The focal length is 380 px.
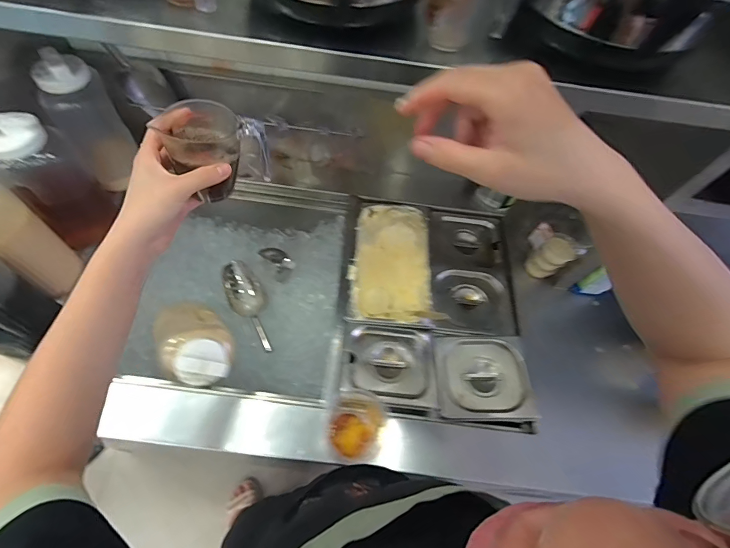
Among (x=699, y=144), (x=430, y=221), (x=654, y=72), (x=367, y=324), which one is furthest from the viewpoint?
(x=430, y=221)

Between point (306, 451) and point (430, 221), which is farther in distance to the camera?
point (430, 221)

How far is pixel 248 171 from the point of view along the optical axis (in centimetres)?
90.9

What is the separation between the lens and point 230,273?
3.088 ft

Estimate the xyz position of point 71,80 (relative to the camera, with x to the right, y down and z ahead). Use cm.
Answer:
(-51.6, -34.1, 62.4)

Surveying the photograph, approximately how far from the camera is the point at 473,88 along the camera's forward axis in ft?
0.759

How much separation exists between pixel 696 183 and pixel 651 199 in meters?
0.442

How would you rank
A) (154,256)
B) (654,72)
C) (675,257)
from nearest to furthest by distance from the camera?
1. (675,257)
2. (154,256)
3. (654,72)

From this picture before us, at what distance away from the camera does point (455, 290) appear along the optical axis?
0.839 m

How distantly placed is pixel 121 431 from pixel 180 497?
0.710 metres

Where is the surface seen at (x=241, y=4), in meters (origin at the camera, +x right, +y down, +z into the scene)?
(-0.156, -0.339, 0.461)

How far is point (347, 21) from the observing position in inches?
17.86

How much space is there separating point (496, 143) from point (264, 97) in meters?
0.725

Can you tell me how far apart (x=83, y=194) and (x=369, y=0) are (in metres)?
0.608

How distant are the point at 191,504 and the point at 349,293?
910mm

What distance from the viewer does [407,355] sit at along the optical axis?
732 millimetres

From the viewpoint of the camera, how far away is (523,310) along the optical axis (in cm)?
83.5

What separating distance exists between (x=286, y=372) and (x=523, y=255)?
1.945 feet

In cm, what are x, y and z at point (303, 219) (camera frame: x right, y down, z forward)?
(-16.9, -14.7, 101.0)

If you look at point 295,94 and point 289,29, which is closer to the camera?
point 289,29

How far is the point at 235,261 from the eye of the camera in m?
0.955

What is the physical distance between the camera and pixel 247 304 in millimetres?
927
